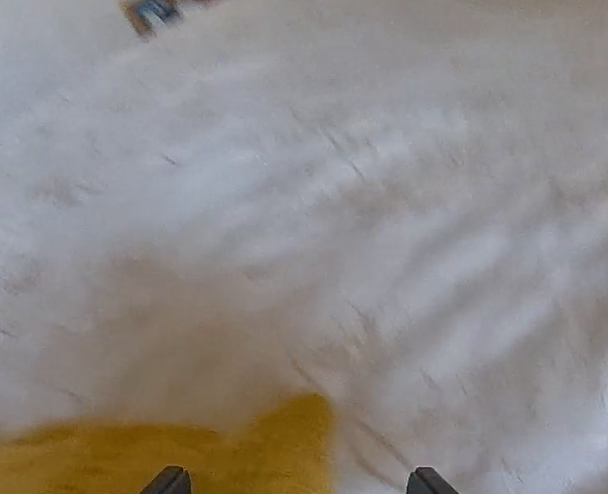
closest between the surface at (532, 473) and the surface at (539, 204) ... the surface at (532, 473)
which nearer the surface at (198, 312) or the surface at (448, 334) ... the surface at (448, 334)
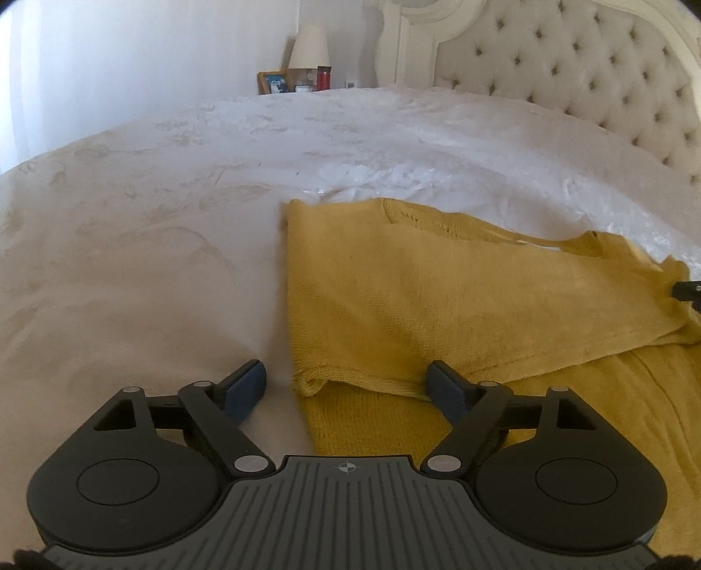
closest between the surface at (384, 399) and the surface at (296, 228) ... the surface at (384, 399)
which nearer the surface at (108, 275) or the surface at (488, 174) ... the surface at (108, 275)
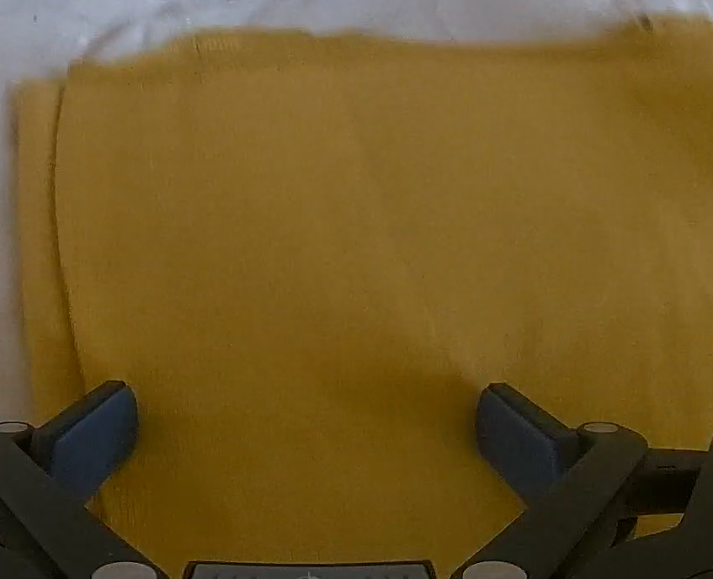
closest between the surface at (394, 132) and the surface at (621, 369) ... the surface at (621, 369)
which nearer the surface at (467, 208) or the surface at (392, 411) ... the surface at (392, 411)
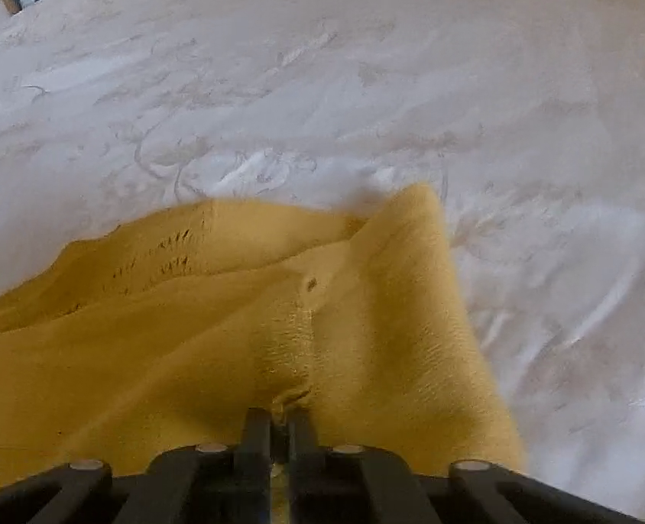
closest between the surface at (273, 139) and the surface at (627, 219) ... the surface at (627, 219)
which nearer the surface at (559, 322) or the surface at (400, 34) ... the surface at (559, 322)
